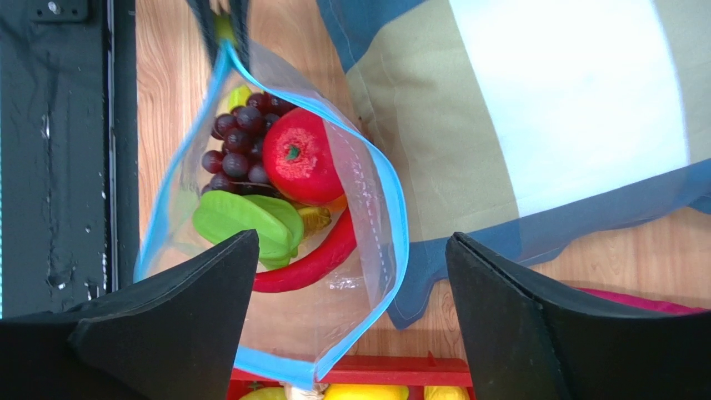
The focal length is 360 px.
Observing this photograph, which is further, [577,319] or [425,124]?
[425,124]

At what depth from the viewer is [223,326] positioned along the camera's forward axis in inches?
4.44

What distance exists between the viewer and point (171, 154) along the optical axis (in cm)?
42.1

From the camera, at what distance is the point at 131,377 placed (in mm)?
67

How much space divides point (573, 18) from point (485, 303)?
26.8cm

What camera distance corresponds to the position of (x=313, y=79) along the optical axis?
423 millimetres

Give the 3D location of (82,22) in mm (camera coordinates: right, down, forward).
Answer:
(-319, -209, 421)

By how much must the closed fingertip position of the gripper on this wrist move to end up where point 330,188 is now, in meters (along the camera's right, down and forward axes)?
(-0.014, -0.025, 0.105)

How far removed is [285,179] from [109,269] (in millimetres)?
307

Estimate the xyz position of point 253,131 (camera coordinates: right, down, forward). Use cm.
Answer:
(-7.4, -5.1, 27.1)

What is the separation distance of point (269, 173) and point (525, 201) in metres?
0.206

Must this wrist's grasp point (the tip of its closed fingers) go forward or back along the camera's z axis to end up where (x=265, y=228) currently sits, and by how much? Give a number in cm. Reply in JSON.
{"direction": "forward", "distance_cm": 9.7}

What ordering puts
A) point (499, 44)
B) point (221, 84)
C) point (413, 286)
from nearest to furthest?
point (221, 84)
point (499, 44)
point (413, 286)

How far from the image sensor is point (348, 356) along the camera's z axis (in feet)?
1.352

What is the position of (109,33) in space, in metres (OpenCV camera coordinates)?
(-0.293, -0.201, 0.429)

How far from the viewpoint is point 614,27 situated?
0.268 meters

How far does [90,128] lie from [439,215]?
41.3 centimetres

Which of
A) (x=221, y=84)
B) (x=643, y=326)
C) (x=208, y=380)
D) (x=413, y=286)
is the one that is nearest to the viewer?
(x=643, y=326)

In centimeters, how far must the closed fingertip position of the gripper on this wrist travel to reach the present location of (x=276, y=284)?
11.8

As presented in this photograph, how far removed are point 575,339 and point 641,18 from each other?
316mm

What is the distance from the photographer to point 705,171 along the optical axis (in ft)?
0.965

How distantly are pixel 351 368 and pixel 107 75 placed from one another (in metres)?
0.438

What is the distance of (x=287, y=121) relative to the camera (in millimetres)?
250

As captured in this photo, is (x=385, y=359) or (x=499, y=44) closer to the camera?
(x=499, y=44)

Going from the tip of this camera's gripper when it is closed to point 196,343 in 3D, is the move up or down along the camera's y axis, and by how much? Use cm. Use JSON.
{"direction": "down", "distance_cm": 2.1}

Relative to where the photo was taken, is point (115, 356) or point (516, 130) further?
point (516, 130)

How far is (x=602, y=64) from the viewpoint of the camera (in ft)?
0.887
